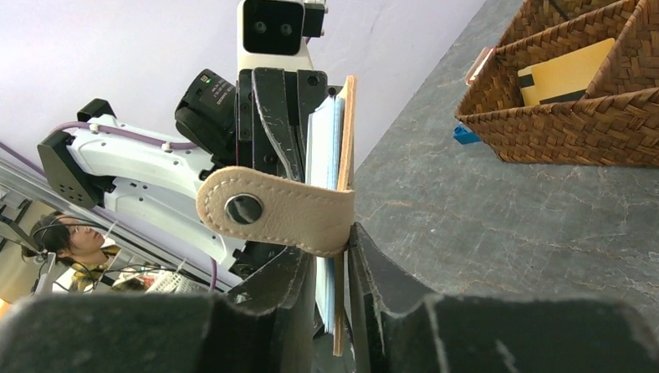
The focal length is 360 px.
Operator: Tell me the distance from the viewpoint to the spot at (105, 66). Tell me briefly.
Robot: 28.6 inches, roughly.
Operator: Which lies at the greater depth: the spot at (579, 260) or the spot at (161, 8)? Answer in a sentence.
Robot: The more distant is the spot at (161, 8).
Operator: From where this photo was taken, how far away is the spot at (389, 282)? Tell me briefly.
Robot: About 3.3 inches.
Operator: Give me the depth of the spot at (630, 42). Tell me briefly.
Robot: 9.7 inches, roughly.
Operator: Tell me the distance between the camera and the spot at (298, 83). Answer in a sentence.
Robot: Its depth is about 9.7 inches.
